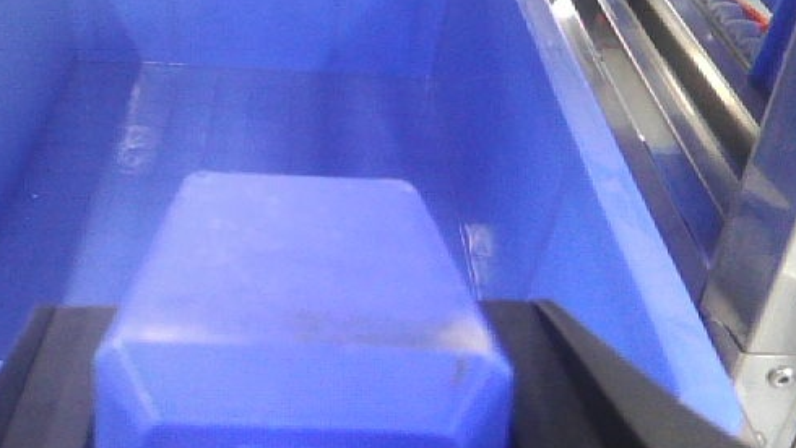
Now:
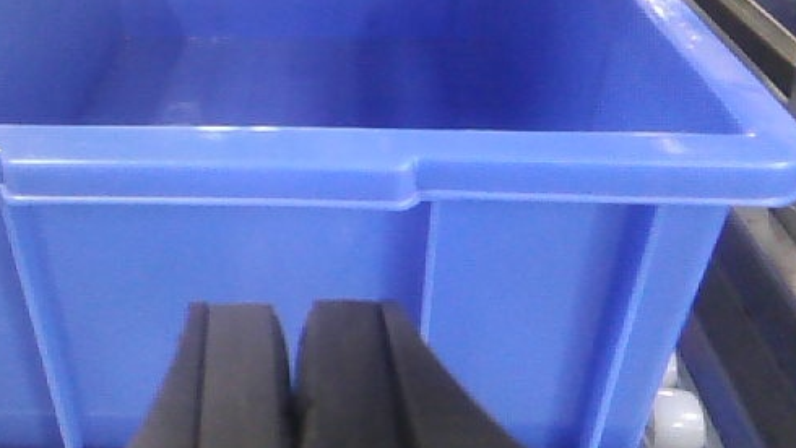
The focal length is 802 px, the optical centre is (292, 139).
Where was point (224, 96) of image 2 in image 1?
[181, 141]
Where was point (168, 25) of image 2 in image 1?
[124, 49]
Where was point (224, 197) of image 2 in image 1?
hidden
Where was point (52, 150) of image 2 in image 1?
hidden
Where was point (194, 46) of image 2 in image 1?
[151, 74]
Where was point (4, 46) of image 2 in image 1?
out of view
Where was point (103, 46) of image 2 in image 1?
[56, 78]
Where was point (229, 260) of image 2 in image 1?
out of view
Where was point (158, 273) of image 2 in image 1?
out of view
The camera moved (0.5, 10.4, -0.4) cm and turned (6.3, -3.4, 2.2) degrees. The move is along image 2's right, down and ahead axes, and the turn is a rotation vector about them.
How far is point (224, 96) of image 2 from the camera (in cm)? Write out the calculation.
In image 1: (181, 141)
Lens distortion: small
Without the rotation = (181, 141) rotated by (-6.3, 3.4, -2.2) degrees = (230, 233)
Parallax in y = 233 - 96 = 137 px
Pixels from centre = 233 - 139 = 94 px
Depth = (focal length × move down - pixels from centre × move ahead) / parallax = (802 × 10.4 - 94 × (-0.4)) / 137 = (8340.8 - (-37.6)) / 137 = 8378.4 / 137 = 61.2 cm
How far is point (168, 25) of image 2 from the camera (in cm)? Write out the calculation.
In image 1: (124, 49)
Lens distortion: small
Without the rotation = (124, 49) rotated by (-6.3, 3.4, -2.2) degrees = (172, 144)
Parallax in y = 144 - 25 = 119 px
Pixels from centre = 144 - 139 = 5 px
Depth = (focal length × move down - pixels from centre × move ahead) / parallax = (802 × 10.4 - 5 × (-0.4)) / 119 = (8340.8 - (-2)) / 119 = 8342.8 / 119 = 70.1 cm
